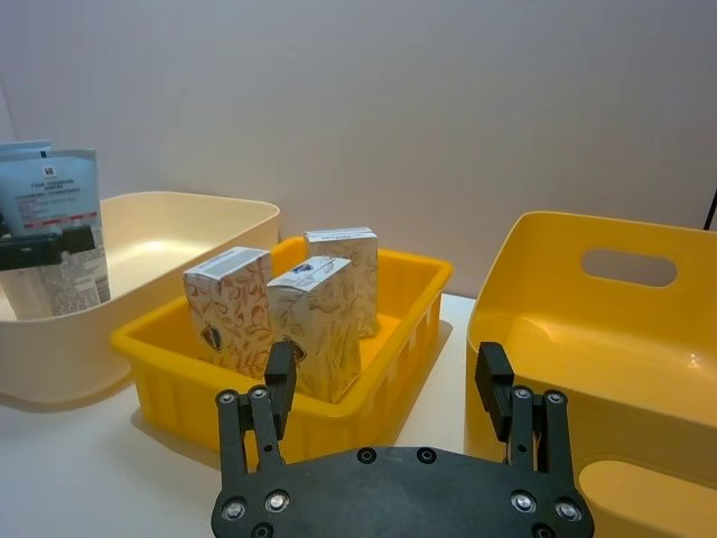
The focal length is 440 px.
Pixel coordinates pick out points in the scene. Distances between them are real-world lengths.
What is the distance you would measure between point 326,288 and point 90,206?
0.22 m

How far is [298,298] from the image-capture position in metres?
0.28

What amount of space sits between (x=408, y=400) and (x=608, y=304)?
0.23 metres

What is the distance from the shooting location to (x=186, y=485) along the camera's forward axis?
0.882ft

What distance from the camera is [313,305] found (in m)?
0.28

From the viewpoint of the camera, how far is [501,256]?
32.6 centimetres

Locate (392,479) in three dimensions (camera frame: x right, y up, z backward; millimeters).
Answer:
(8, -54, -113)

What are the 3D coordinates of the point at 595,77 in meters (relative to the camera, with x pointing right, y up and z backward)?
(0.214, 0.174, -0.397)

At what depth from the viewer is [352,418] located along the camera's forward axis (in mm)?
226

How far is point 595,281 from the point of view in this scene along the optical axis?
424 millimetres

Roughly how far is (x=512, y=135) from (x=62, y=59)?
640 millimetres

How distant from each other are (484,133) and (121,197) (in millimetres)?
485

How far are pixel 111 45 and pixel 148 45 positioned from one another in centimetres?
6.6

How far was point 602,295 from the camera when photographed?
1.393ft

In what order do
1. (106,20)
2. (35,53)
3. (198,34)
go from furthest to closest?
(35,53) > (106,20) > (198,34)

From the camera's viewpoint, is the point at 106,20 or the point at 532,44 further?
the point at 106,20

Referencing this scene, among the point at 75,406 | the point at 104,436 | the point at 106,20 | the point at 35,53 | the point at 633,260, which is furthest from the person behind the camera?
the point at 35,53

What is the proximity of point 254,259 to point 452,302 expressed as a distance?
0.26 metres

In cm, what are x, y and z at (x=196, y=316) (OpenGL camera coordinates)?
(-11.9, -3.5, -32.0)

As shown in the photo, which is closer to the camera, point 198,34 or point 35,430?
point 35,430

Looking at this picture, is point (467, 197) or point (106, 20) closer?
point (467, 197)

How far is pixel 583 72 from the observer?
0.40 m

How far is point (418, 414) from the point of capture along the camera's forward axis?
1.099 feet
